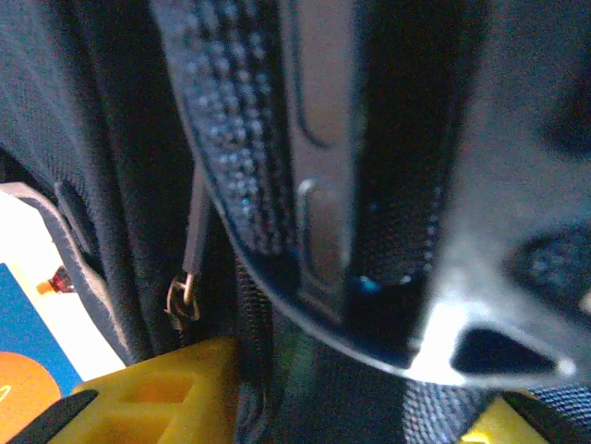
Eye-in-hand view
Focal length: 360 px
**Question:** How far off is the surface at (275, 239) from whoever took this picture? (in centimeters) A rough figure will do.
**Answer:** 6 cm

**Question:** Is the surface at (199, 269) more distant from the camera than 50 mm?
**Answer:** yep

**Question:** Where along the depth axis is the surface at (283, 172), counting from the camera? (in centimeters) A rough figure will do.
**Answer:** 6 cm

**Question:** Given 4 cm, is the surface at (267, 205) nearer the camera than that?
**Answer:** nope

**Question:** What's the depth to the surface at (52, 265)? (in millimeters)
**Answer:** 594 mm

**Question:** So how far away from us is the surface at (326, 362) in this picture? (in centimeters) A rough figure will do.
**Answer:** 7 cm

